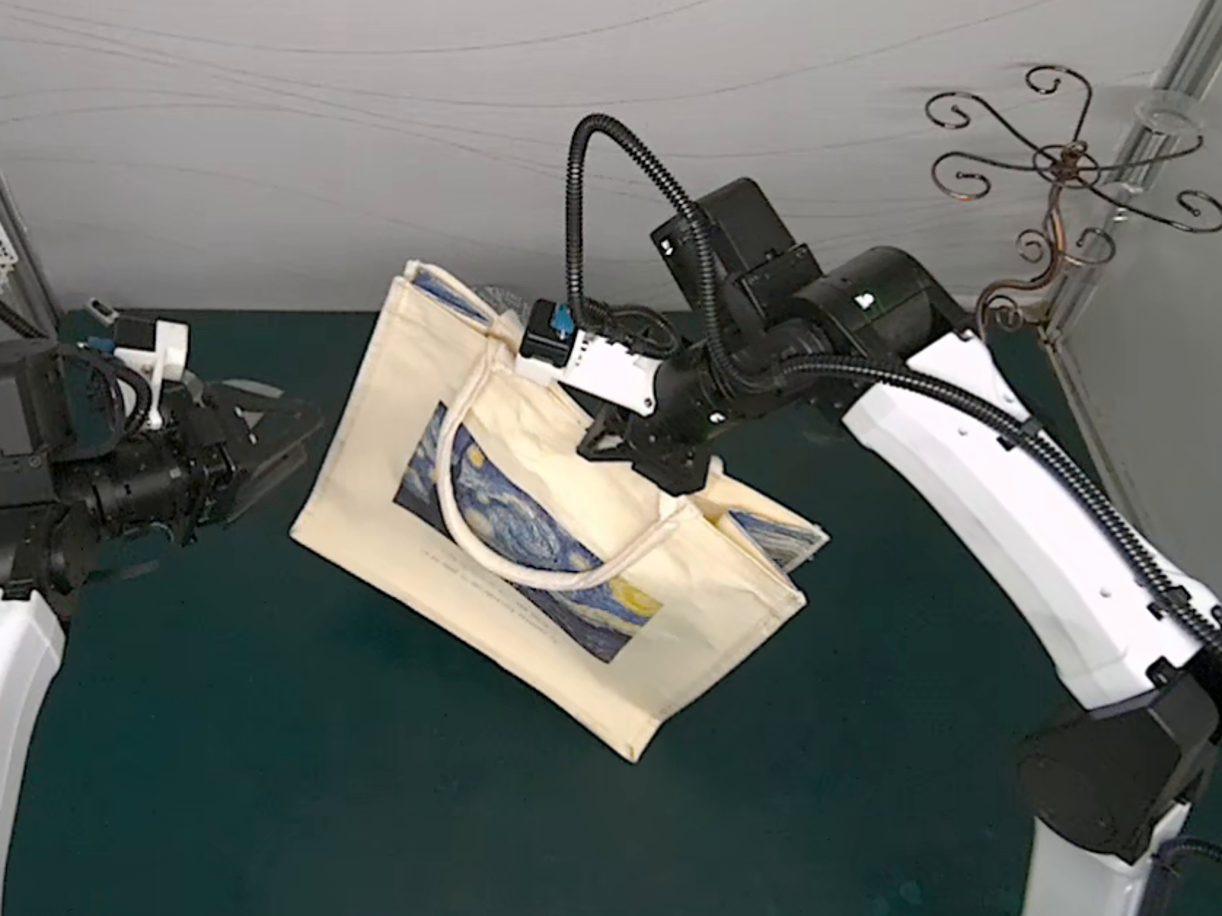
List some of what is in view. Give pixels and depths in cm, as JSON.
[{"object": "copper jewelry stand black base", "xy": [1075, 162], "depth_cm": 91.0}]
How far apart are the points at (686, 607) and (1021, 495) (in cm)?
29.9
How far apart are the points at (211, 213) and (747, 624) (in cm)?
74.0
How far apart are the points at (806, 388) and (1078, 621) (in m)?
0.161
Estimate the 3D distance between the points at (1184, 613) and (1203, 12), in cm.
75.7
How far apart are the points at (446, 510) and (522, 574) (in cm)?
7.6
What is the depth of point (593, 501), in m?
0.764
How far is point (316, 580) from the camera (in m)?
0.932
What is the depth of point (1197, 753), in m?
0.454
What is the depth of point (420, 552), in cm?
92.4
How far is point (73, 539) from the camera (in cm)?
56.3
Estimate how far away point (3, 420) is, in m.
0.572
